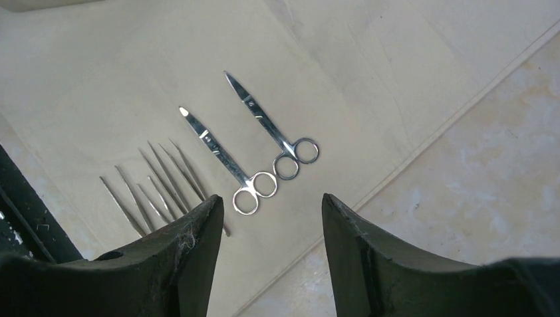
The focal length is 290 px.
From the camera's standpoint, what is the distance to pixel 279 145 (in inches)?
11.93

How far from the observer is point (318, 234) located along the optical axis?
0.960ft

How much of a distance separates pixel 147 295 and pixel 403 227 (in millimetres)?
281

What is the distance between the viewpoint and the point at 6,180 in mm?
311

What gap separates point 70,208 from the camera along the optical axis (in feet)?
0.990

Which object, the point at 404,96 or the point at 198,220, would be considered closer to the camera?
the point at 198,220

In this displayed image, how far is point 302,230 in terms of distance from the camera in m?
0.293

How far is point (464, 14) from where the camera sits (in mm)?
311

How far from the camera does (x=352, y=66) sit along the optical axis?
309 mm

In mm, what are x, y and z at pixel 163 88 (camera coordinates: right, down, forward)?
(-126, -77, 313)

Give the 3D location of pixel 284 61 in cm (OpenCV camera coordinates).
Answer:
(0.5, -10.5, 31.2)

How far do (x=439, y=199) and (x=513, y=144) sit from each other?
0.098m

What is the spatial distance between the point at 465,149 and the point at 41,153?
454mm

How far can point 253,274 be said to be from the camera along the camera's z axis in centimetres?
29.0

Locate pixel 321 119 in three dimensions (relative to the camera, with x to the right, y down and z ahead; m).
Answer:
(0.044, -0.041, 0.304)

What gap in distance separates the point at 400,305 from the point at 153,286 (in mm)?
54

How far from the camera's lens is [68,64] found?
318 mm

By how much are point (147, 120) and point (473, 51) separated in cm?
35.9

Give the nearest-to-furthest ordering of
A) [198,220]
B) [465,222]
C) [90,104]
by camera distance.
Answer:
[198,220]
[465,222]
[90,104]

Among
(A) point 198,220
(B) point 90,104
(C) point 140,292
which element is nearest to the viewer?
(C) point 140,292

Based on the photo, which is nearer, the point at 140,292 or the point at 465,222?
the point at 140,292

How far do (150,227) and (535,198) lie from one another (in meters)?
0.398
